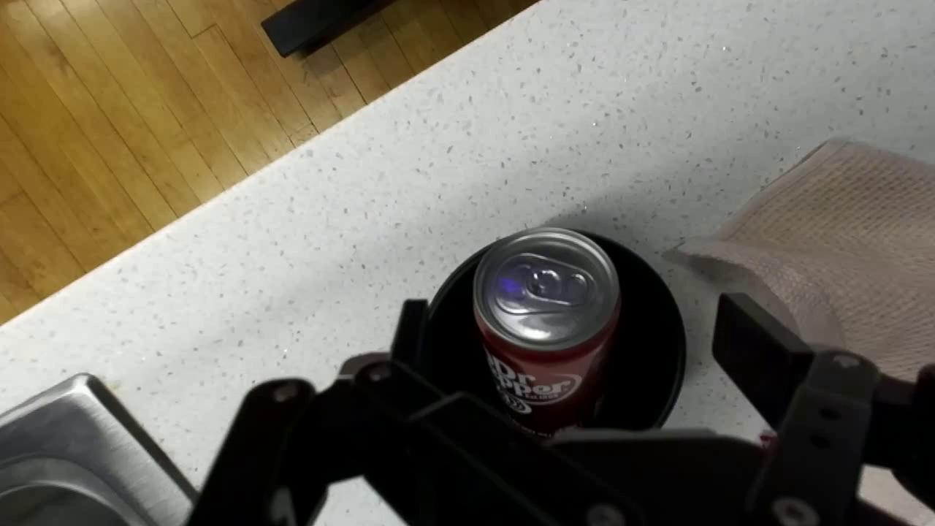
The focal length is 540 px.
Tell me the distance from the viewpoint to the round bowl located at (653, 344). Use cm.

~25.2 cm.

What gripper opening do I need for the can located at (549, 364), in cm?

~5.6 cm.

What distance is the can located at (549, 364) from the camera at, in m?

~0.205 m.

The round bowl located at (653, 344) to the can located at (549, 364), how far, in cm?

~7.3 cm.

